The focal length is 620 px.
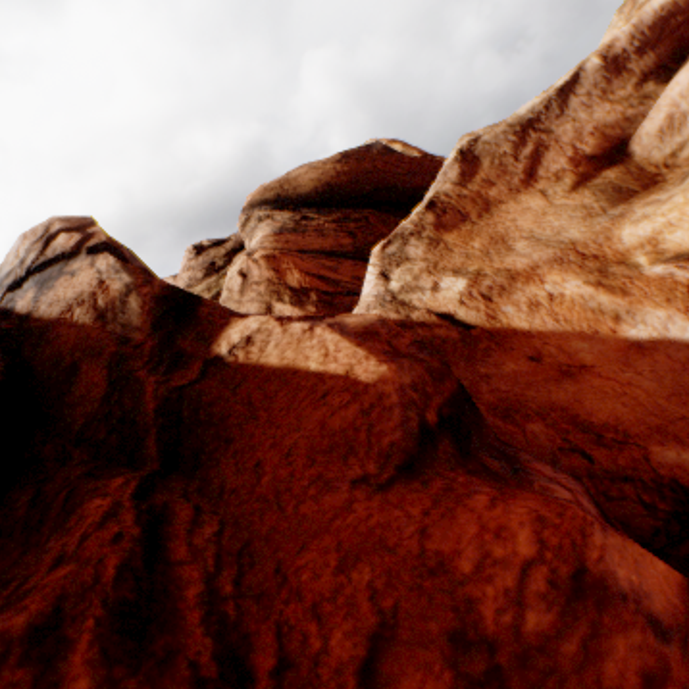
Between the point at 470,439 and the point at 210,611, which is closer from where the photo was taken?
the point at 210,611

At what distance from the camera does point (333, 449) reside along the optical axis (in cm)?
407

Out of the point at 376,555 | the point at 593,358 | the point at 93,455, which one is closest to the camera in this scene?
the point at 376,555

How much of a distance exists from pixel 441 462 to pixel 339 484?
766mm

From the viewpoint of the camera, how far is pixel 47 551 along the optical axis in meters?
3.34

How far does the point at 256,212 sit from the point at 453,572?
13.9 metres

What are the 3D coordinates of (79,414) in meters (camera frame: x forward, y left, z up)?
(4.79, 2.18, -0.58)

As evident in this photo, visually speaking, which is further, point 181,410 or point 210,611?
point 181,410

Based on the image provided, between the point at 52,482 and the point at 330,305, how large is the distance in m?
7.60

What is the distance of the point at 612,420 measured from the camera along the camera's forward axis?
6.38 metres

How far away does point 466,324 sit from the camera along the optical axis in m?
7.61

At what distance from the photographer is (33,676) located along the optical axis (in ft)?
8.02

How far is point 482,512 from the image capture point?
3418 millimetres

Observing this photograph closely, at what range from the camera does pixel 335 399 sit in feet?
14.2

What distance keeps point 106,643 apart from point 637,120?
27.6ft

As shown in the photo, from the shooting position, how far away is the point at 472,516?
3.40 m

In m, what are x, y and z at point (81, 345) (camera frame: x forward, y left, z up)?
(5.43, 2.43, -0.02)

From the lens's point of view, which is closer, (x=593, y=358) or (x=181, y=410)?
(x=181, y=410)

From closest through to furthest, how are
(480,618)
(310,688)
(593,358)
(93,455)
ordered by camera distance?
(310,688)
(480,618)
(93,455)
(593,358)

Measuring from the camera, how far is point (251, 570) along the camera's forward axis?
3.41 metres

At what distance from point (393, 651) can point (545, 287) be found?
214 inches

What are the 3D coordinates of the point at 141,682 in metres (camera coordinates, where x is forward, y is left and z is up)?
(2.54, 0.91, -1.52)

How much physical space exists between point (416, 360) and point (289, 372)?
0.96 meters
